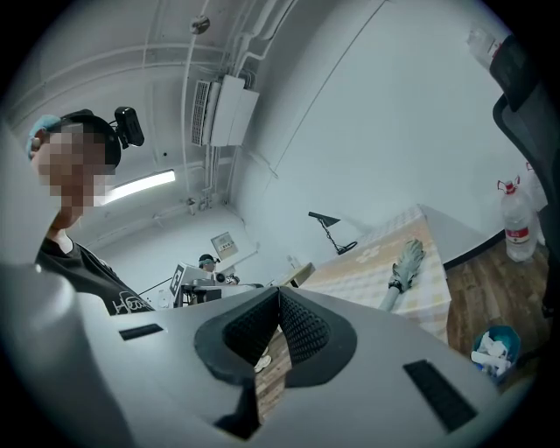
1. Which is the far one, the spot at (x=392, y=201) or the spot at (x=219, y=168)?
the spot at (x=219, y=168)
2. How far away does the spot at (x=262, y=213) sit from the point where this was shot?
8.0 ft
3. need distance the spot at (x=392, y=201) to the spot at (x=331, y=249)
3.1 ft
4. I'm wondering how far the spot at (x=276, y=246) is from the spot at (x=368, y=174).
6.3 ft
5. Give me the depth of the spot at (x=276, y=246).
8.2 ft
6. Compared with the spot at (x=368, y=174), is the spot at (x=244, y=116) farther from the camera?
yes
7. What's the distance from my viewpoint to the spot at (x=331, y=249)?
5.4 ft
